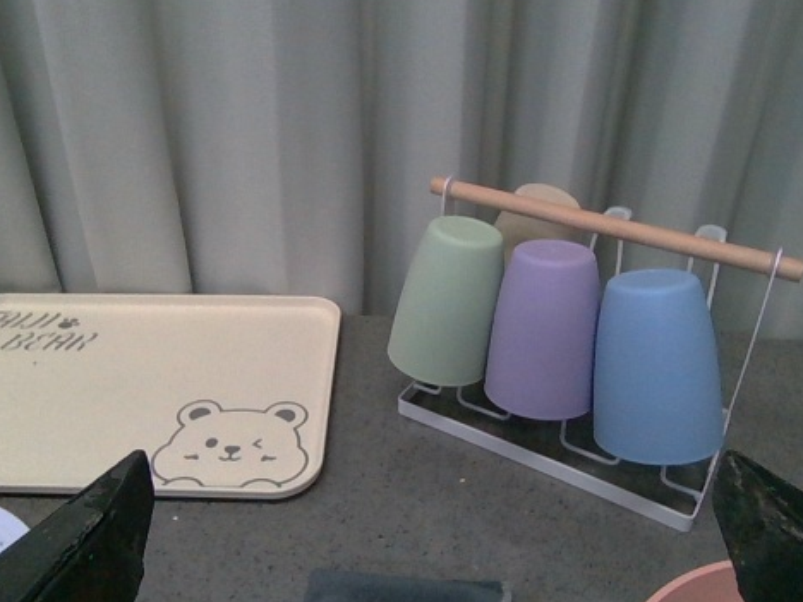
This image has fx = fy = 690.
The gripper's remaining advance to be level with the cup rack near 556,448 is 30.7 cm.
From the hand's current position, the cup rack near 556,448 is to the right.
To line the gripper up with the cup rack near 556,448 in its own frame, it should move 13.1 cm right and 26.4 cm down.
